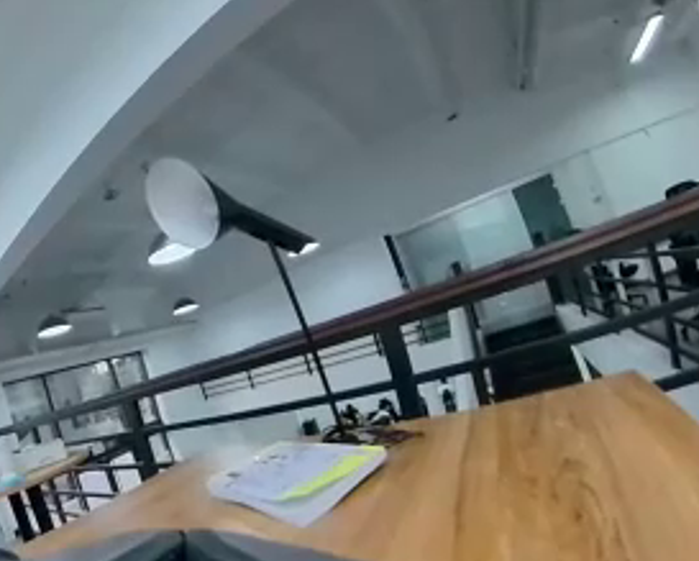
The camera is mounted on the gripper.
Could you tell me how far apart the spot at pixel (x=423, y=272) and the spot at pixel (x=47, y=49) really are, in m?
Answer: 6.91 metres.
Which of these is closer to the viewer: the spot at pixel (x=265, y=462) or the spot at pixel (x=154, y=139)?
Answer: The spot at pixel (x=265, y=462).
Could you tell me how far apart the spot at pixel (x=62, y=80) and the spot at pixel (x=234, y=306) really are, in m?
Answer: 5.94 metres.
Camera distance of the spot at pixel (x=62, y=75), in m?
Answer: 1.60 metres.
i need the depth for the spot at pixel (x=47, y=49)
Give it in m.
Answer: 1.65 metres.
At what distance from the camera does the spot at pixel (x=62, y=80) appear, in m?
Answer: 1.60 metres.
